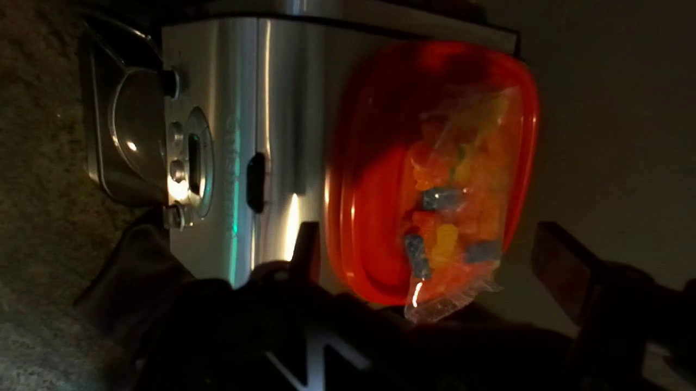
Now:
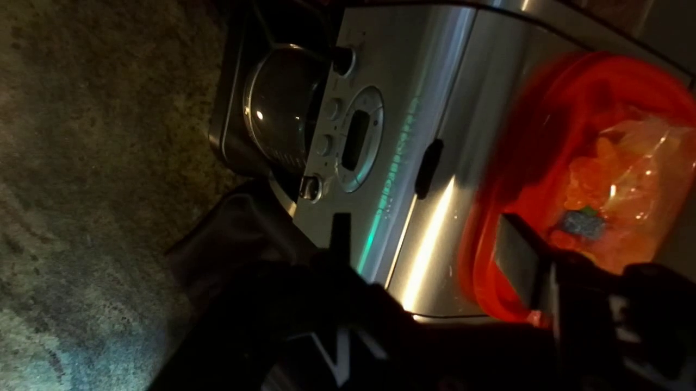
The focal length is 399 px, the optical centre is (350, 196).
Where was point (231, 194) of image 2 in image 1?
[132, 227]
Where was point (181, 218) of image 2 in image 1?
[82, 264]
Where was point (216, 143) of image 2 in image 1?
[97, 180]
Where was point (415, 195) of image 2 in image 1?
[251, 211]
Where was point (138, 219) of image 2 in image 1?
[32, 277]
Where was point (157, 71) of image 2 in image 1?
[6, 119]
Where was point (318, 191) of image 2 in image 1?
[181, 218]
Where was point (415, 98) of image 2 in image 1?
[229, 115]
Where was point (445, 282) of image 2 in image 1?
hidden
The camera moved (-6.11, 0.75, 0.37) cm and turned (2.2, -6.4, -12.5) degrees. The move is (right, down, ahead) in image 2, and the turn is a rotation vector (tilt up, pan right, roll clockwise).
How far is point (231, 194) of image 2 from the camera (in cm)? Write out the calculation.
Same point in image 1: (132, 227)
Lens distortion: small
Corrected for the turn = (132, 227) rotated by (-2.2, 6.4, 12.5) degrees = (183, 199)
Disparity in x = 183 − 231 = -48 px
Pixels from centre = 183 − 350 = -167 px
Depth = (focal length × move right − pixels from centre × move ahead) ÷ disparity = (399 × (-6.11) − (-167) × 0.37) ÷ (-48) = (-2437.89 − (-61.79)) ÷ (-48) = -2376.1 ÷ (-48) = 49.5 cm
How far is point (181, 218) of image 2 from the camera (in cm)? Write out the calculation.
Same point in image 1: (82, 264)
Lens distortion: small
Corrected for the turn = (82, 264) rotated by (-2.2, 6.4, 12.5) degrees = (132, 223)
Disparity in x = 132 − 181 = -49 px
Pixels from centre = 132 − 350 = -218 px
Depth = (focal length × move right − pixels from centre × move ahead) ÷ disparity = (399 × (-6.11) − (-218) × 0.37) ÷ (-49) = (-2437.89 − (-80.66)) ÷ (-49) = -2357.23 ÷ (-49) = 48.1 cm
